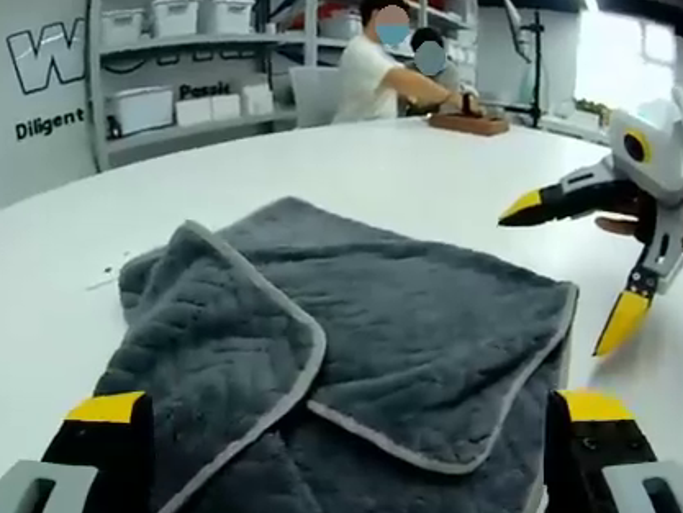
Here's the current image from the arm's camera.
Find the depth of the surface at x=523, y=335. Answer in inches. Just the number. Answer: 8.0
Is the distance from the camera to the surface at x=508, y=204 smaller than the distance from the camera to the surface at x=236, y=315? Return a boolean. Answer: false
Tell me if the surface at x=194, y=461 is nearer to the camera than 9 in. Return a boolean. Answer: true
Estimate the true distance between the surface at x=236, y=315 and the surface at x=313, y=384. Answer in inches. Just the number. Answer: 2.5
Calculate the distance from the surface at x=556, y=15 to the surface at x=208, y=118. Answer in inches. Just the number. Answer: 210.2
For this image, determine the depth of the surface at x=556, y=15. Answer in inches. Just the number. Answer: 144.3
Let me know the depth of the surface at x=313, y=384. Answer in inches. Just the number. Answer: 7.2
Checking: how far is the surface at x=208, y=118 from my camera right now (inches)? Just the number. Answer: 82.3
